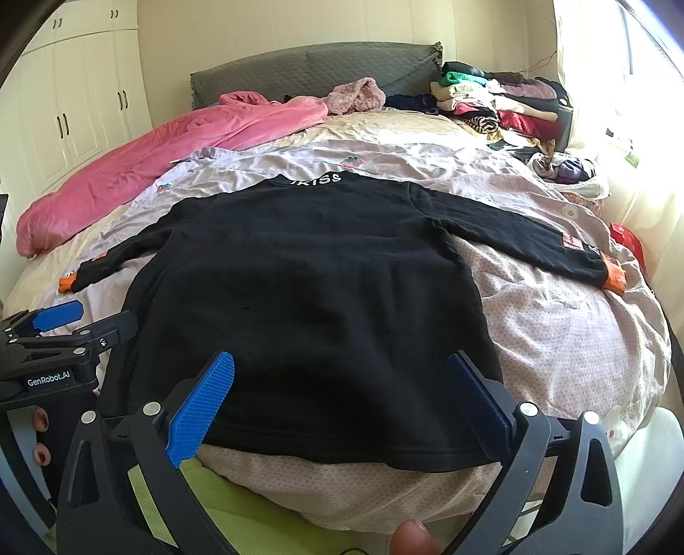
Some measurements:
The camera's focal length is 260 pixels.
Estimate, in the real 3D scene, the distance from the grey headboard located at (307, 68) to the spot at (506, 133). A rough figure will do. Write numbers in words. -> one hundred fifty-seven centimetres
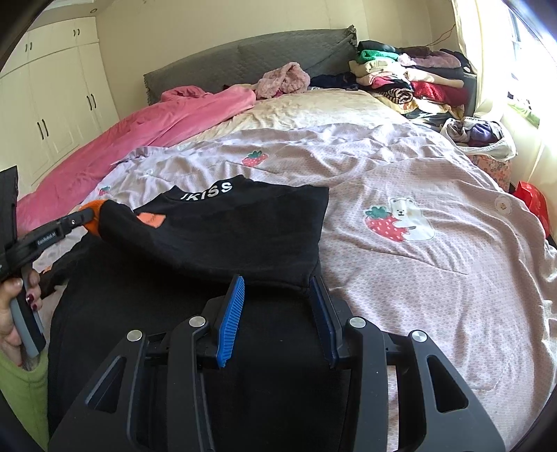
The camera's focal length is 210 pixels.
Estimate, in the real 3D scene, the distance from the sleeve located at (226, 236) to the spot at (177, 387). A rough figure will do. Write numbers in words. -> twenty-two centimetres
